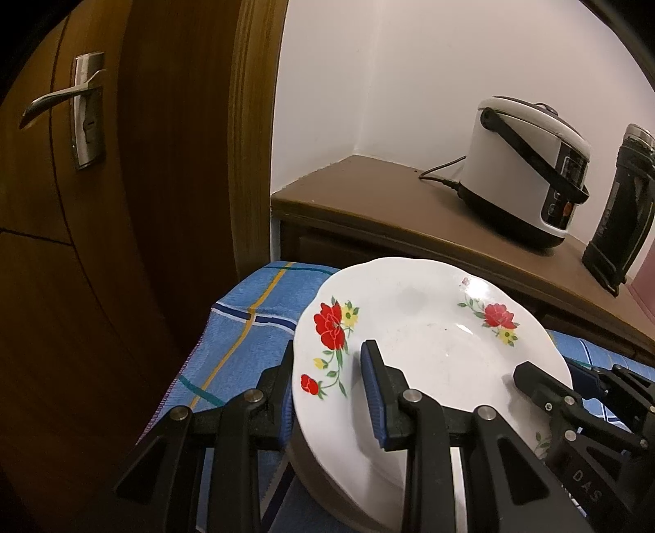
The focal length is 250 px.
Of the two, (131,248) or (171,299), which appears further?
(171,299)

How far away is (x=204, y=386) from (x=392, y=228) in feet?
0.747

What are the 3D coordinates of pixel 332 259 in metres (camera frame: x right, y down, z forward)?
(0.003, -0.028, 0.306)

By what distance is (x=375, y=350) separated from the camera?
0.108 metres

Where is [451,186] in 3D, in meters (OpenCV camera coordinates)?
(0.229, -0.180, 0.411)

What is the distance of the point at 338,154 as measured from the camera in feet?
1.523

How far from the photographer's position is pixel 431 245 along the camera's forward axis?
0.825 feet

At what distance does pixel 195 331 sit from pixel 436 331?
14.31 inches

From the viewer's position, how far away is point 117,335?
0.969 ft

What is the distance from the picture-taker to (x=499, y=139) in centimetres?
23.4

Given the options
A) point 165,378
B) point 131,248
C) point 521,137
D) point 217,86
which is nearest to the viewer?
point 217,86

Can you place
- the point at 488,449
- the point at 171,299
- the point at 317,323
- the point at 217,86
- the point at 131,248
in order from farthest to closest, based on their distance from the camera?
the point at 171,299
the point at 131,248
the point at 217,86
the point at 317,323
the point at 488,449

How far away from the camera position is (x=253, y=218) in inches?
9.66

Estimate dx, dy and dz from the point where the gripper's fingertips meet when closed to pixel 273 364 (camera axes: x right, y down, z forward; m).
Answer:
(-0.037, 0.019, 0.026)

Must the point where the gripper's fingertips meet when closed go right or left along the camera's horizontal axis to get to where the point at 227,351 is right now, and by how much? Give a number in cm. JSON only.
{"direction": "left", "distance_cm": 7.8}

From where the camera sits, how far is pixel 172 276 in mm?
306

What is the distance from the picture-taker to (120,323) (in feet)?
0.981

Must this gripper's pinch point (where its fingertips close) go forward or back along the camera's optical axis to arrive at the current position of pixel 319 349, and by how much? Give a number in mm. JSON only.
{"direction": "back", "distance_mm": 20}

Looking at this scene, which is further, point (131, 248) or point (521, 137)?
point (131, 248)

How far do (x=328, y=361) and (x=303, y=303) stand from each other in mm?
103

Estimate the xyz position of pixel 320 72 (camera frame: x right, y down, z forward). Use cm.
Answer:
(-1.2, -29.0, 25.9)

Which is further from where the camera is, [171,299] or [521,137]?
[171,299]

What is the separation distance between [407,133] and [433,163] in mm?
99

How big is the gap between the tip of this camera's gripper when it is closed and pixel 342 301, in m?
0.026

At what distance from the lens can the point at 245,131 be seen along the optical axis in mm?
181

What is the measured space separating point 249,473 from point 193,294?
12.22 inches

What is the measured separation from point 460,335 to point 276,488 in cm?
15.1
